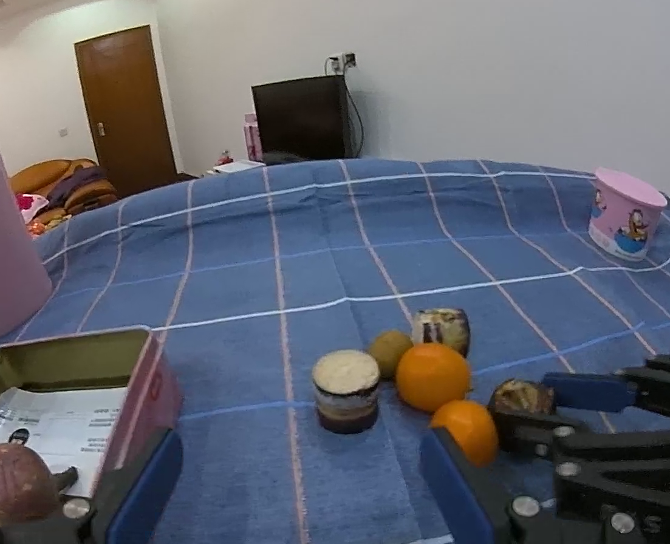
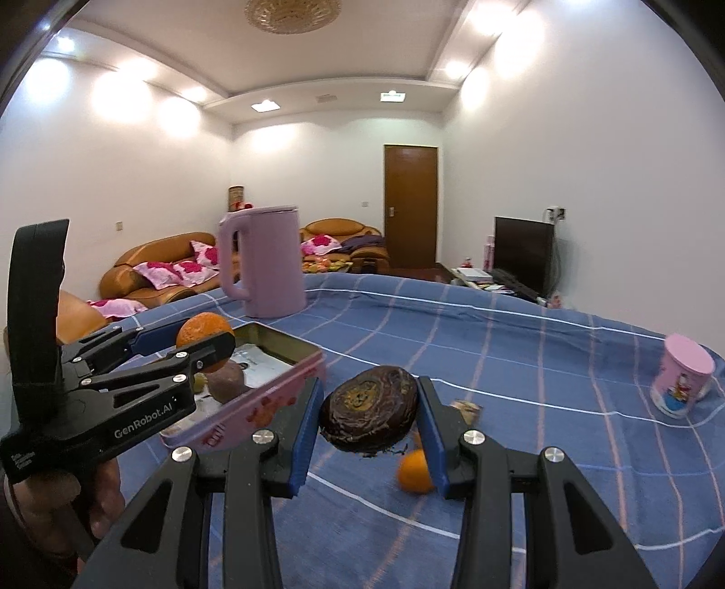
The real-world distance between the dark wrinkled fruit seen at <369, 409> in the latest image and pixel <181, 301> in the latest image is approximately 593 mm.
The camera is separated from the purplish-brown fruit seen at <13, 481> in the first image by 95 mm.
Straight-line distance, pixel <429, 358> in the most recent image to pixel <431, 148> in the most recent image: 4554 mm.
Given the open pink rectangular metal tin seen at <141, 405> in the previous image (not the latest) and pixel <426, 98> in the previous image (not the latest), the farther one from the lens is pixel <426, 98> in the previous image (not the latest).
